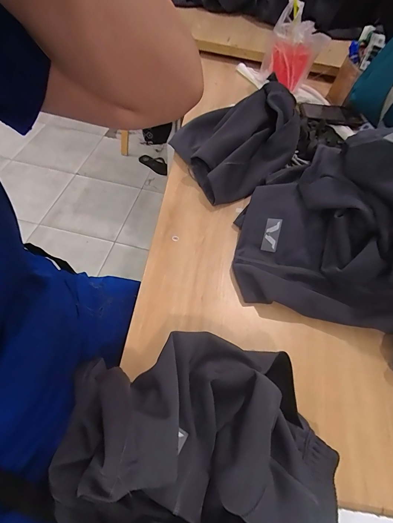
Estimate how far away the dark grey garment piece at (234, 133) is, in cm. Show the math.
Edges: (192, 173), (296, 102)
Physical span ≈ 26.7 cm
Span in the image = √((296 - 192)² + (173 - 102)²) = 126 px
Focal length ≈ 280 px
Depth = focal length × physical span / span in the image = 280 × 26.7 / 126 = 59.3 cm
